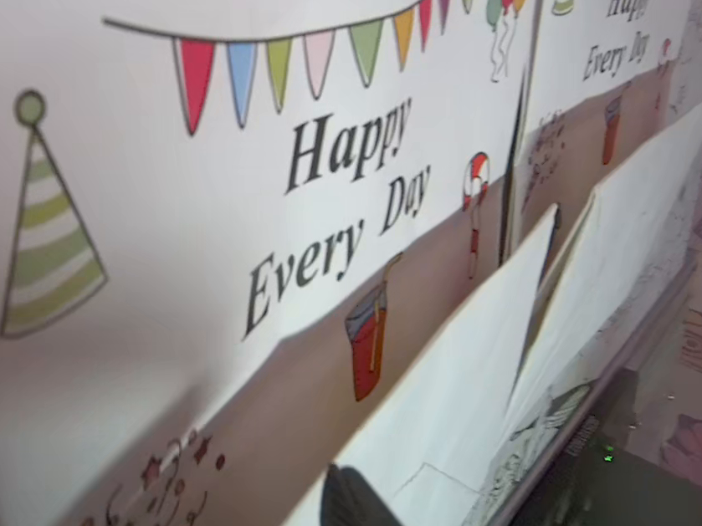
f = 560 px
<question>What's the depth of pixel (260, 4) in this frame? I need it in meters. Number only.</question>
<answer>0.089</answer>
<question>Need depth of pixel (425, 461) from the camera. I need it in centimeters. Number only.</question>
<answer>20.3</answer>
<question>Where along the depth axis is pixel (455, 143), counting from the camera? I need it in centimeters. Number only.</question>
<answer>17.5</answer>
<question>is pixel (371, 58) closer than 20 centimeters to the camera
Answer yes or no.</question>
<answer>Yes.</answer>
